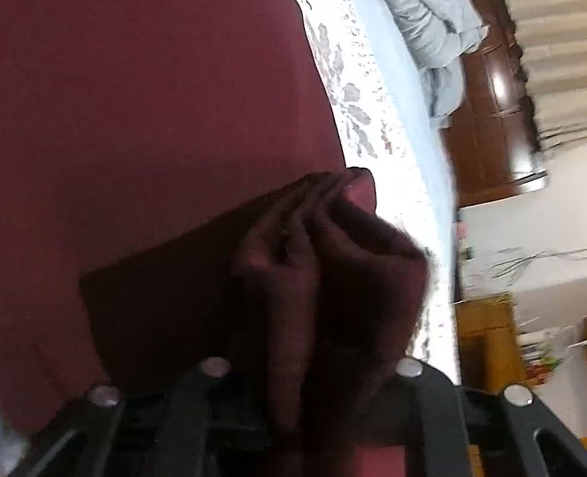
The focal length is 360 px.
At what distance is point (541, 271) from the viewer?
199.0 centimetres

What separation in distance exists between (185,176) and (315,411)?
0.095 m

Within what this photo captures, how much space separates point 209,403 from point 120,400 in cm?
2.1

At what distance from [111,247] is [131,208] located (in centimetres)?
1.5

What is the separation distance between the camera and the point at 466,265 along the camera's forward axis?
201.1 centimetres

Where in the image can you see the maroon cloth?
(335, 249)

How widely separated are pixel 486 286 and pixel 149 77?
8.040 feet

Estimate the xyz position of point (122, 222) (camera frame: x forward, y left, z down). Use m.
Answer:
(0.109, 0.055, -0.004)

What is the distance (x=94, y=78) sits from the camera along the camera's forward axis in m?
0.101

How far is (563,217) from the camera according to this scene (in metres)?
1.792

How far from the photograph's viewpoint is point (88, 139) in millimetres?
99

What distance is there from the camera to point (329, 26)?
410 mm

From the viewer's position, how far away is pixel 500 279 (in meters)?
2.104

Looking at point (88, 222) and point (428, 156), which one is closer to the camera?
point (88, 222)

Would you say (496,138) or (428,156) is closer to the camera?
(428,156)

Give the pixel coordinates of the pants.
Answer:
[81, 59]

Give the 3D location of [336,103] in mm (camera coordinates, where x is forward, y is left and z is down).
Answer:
(351, -43, -136)

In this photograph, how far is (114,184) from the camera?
0.353 ft
